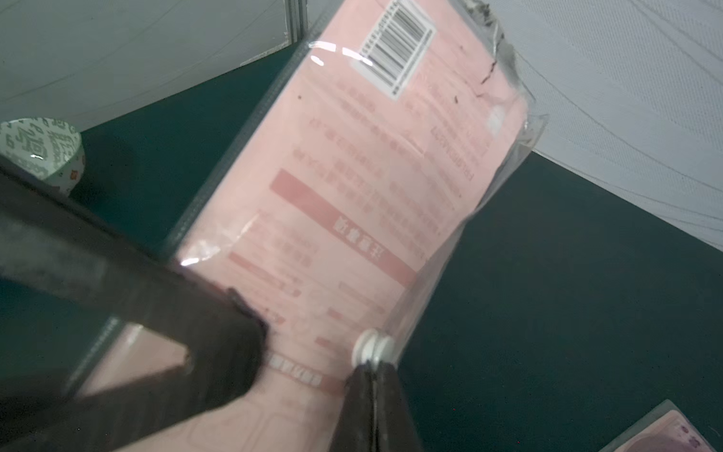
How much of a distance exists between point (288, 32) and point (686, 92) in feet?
2.016

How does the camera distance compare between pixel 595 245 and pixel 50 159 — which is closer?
pixel 50 159

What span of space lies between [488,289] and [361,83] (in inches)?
12.65

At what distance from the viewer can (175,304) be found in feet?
0.223

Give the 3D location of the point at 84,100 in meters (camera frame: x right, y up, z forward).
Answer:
(-0.371, 0.157, 0.423)

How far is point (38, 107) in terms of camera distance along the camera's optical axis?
39.2 cm

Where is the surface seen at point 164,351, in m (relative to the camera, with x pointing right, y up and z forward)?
(-0.043, -0.025, 0.073)

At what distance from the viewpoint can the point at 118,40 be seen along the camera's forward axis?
41.3 cm

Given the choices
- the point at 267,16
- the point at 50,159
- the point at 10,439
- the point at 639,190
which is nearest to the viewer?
the point at 10,439

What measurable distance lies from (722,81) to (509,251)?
0.910 ft

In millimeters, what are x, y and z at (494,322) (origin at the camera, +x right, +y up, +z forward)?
(137, -92, 338)

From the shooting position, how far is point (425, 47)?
10.1 centimetres

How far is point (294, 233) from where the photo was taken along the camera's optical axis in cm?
8.7

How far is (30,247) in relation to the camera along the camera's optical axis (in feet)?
0.174

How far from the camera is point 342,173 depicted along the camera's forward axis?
0.091m

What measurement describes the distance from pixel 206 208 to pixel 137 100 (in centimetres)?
52.3

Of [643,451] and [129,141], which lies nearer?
[643,451]

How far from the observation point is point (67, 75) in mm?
395

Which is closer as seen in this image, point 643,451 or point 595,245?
point 643,451

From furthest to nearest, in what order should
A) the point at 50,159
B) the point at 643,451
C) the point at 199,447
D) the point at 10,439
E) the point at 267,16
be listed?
the point at 267,16 → the point at 50,159 → the point at 643,451 → the point at 199,447 → the point at 10,439

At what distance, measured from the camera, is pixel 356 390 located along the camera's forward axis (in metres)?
0.086

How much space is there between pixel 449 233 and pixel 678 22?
42.4cm
